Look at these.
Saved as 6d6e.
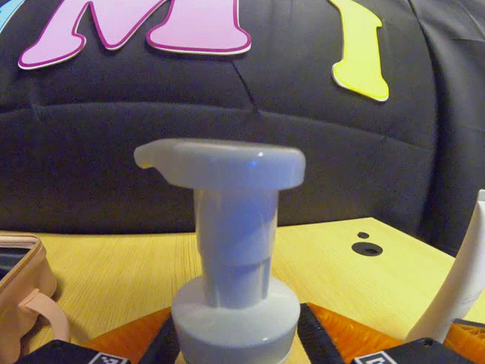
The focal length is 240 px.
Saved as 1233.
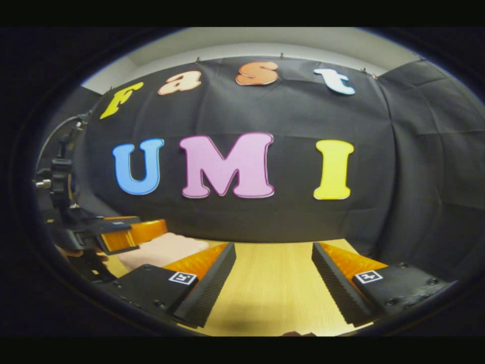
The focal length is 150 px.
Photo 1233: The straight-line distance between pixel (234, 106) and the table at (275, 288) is 76.4 centimeters.
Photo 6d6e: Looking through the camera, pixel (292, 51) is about 32.7 centimeters away.
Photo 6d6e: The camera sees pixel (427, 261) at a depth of 29.4 centimeters.
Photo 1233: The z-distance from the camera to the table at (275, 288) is 37.0 centimeters.
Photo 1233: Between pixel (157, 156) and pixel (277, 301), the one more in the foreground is pixel (277, 301).
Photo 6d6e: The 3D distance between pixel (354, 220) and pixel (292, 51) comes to 41.4 centimeters.
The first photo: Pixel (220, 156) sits 6.2 centimeters from the camera.
